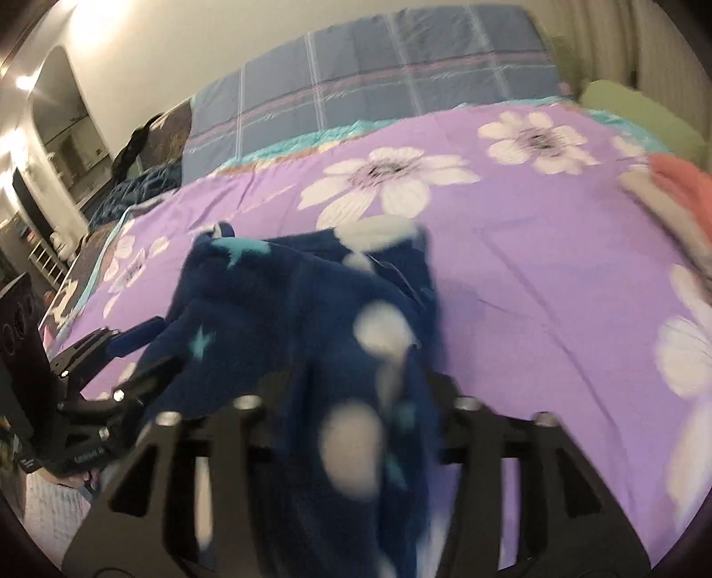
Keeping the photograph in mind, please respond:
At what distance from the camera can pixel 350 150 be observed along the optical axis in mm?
510

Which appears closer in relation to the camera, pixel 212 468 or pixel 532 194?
pixel 212 468

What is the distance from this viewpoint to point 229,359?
0.123 metres

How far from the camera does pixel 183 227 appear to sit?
0.605 meters

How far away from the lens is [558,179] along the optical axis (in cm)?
29.3

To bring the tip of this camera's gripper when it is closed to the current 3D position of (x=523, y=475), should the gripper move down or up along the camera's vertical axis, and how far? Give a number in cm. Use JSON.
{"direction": "down", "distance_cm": 1.8}

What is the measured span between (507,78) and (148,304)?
3.754ft

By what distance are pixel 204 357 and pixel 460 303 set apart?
166 mm

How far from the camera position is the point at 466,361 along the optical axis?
0.154 m

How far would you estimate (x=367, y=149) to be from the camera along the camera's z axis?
1.562 ft

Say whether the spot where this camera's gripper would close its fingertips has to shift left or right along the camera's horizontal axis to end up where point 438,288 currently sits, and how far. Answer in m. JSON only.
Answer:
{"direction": "right", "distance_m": 0.060}

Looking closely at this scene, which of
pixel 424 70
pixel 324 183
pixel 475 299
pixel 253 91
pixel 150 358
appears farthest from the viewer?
pixel 253 91

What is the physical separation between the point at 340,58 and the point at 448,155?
2.255 ft

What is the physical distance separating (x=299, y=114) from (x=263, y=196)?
0.387m

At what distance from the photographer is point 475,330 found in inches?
6.48

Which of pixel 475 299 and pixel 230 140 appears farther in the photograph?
pixel 230 140

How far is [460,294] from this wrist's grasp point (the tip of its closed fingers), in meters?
0.097

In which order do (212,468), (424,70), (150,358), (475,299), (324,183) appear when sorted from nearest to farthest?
(212,468) < (150,358) < (475,299) < (324,183) < (424,70)

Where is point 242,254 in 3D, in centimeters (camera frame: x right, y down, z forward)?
(-7.4, -1.8, 16.5)

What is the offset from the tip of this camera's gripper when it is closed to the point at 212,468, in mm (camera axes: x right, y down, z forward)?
(-35, 8, -83)

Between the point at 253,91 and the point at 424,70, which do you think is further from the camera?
the point at 253,91

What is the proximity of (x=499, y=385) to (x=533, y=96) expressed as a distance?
0.973 meters

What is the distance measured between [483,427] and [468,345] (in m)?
0.103

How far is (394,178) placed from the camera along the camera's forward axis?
323 mm

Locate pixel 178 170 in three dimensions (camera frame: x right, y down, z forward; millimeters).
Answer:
(-807, -507, 965)

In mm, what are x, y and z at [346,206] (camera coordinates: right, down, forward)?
(-12, -86, 304)

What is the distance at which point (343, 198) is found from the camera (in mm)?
320
